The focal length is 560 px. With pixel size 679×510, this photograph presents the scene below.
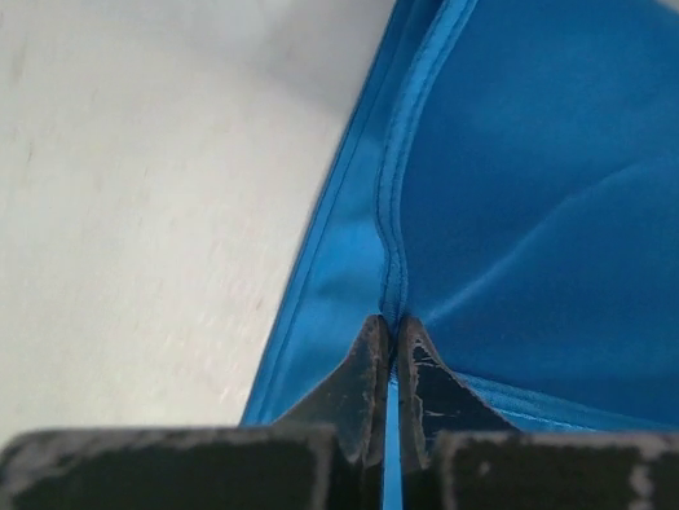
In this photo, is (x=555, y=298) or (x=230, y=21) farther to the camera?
(x=555, y=298)

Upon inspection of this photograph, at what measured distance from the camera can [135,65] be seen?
0.18 m

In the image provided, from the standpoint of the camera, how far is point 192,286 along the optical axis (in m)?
0.21

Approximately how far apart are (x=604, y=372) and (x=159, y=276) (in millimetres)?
201

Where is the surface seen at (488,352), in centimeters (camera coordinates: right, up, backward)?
(6.4, -4.2, -23.3)

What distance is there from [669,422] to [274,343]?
8.10 inches

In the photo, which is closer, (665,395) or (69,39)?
(69,39)

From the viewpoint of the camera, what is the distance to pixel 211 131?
0.19 meters

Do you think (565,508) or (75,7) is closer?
(565,508)

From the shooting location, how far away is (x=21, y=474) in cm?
3.5

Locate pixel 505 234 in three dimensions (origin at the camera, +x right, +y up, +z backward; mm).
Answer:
(67, 8, -220)

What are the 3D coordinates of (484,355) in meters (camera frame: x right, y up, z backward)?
(0.062, -0.043, -0.233)

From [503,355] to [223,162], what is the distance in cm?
14.0

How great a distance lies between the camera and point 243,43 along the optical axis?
0.18m

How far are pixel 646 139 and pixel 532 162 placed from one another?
0.05m

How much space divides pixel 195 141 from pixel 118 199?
0.03 m

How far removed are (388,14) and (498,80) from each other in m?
0.05

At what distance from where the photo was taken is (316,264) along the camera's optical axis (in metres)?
0.21

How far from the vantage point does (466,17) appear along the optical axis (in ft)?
0.61

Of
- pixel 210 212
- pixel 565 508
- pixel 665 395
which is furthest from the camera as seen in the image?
pixel 665 395

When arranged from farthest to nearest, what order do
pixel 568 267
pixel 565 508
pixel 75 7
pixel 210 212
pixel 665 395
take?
pixel 665 395
pixel 568 267
pixel 210 212
pixel 75 7
pixel 565 508

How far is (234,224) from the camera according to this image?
0.20 meters

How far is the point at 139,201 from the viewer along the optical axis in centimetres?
19.6
